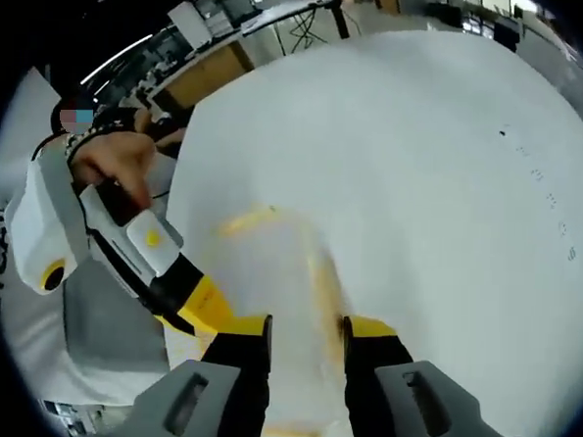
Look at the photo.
What is the Euclidean distance between the surface at (376, 280) and the surface at (282, 353)? Round it.
5 in
Tell me how far it is between the surface at (169, 88) and the surface at (317, 275). Round it.
88 in
How far into the scene is the surface at (165, 354), counting from the camera? Round it.
9 in
Would you say the surface at (132, 250) lies more than 6.4 in from where the camera is? (Y/N)
N
Let me know the depth of the surface at (169, 88). Round it.
59 in
Need depth of the surface at (282, 353) from the camera. Round it.
7 in
